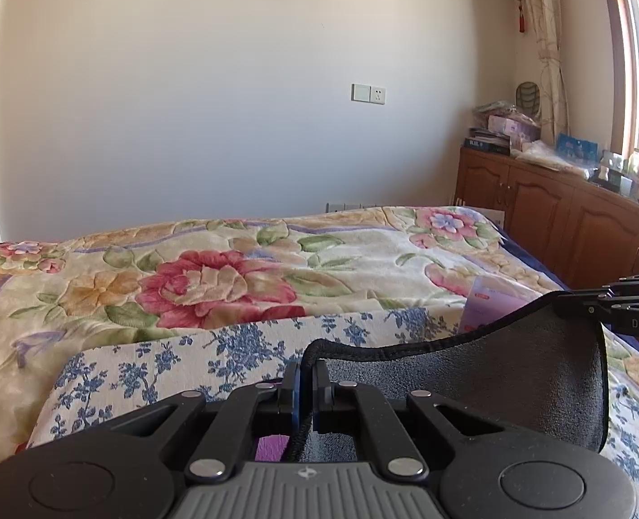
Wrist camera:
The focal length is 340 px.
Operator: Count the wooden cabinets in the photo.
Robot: One
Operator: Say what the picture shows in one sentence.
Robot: The picture shows a black gripper with a dark grey cloth above a bed with flower-patterned covers in a bedroom.
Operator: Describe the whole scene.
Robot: A black gripper holds a dark grey cloth with a black edge over a bed covered in floral bedding. Behind the bed is a plain pale wall, and a wooden cabinet with assorted items on top stands by the window at the right.
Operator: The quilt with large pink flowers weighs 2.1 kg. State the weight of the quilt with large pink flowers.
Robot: 2.1 kg
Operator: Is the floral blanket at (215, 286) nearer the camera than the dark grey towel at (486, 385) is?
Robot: nope
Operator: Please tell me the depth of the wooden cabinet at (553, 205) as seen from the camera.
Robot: approximately 43.6 inches
